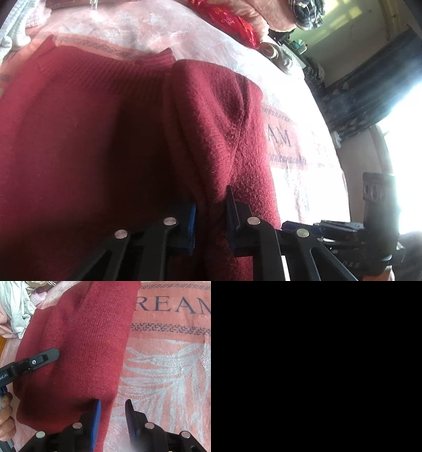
Input: distance the dark red knitted garment @ (x=80, y=347) and the pink blanket @ (x=191, y=382)
Answer in centimetres. Roughly is fine. Don't use digits.
Output: Fourteen centimetres
Input: Give me the range from the camera to the spot at (x=16, y=359). Answer in centimetres. Roughly is fine. Don't use digits.
Output: Twenty-seven centimetres
Input: Please report the distance between the lens and the pink blanket @ (x=191, y=382). Answer in centimetres. Roughly is fine. Don't use digits.
Output: Twelve centimetres
Input: Any idea how far the spot at (x=128, y=387) is from the spot at (x=16, y=359)? Answer in centimetres. Roughly is fine. Don't use digits.
Output: Thirty-one centimetres
